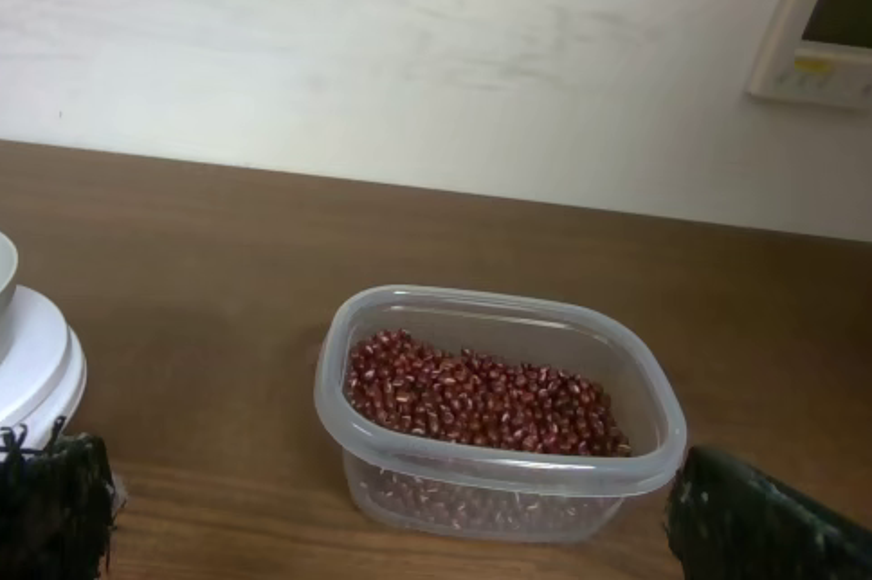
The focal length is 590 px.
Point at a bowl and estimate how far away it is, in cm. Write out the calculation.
Position in the image: (435, 487)
Endpoints: (315, 400), (685, 433)
Apparent size = √((685 - 315)² + (433 - 400)²) = 371 px
True size ≈ 15.7 cm
Distance from the camera = focal length × true size / apparent size = 590 × 15.7 / 371 = 25.0 cm
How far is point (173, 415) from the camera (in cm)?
31.8
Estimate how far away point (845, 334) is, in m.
0.47
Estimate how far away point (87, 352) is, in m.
0.35
